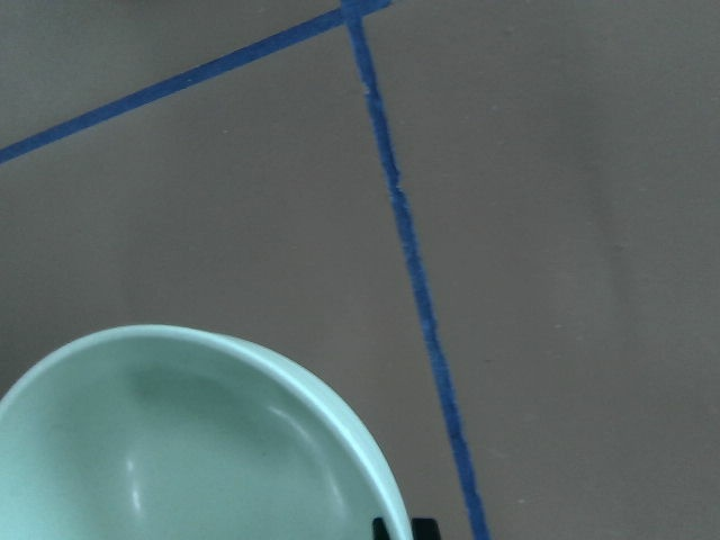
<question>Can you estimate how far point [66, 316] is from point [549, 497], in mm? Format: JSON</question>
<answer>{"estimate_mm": 353}</answer>
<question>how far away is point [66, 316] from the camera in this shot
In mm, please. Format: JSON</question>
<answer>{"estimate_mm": 388}</answer>
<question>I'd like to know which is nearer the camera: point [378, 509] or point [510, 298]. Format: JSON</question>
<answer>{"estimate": "point [378, 509]"}</answer>
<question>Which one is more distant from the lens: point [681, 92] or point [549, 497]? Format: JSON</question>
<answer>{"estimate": "point [549, 497]"}</answer>
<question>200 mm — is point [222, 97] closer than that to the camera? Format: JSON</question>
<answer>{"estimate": false}</answer>
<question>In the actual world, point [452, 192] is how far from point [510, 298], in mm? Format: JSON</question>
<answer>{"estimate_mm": 68}</answer>
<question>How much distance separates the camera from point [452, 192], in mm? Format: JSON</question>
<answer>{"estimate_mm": 295}</answer>
